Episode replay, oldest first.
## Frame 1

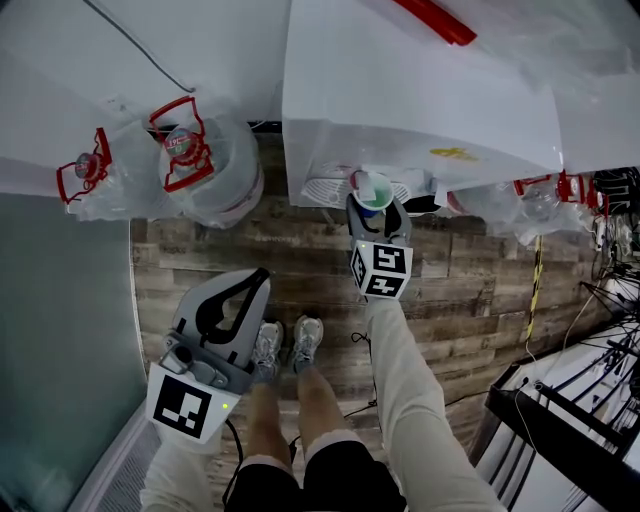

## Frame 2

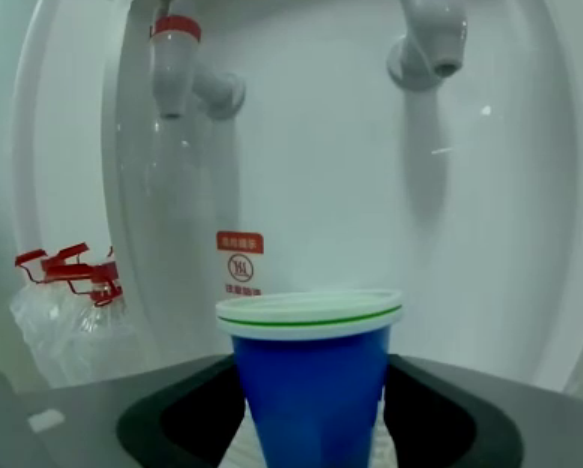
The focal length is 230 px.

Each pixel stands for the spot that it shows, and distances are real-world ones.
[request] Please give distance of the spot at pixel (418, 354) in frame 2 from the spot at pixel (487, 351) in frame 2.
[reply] Roughly 0.044 metres.
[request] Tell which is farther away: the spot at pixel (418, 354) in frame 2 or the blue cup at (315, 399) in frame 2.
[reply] Farther: the spot at pixel (418, 354) in frame 2
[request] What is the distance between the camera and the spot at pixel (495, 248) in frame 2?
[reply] I'd estimate 0.087 metres.
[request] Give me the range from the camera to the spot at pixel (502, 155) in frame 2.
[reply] It's roughly 0.078 metres from the lens.
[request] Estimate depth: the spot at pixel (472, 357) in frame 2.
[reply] Looks like 0.100 metres.
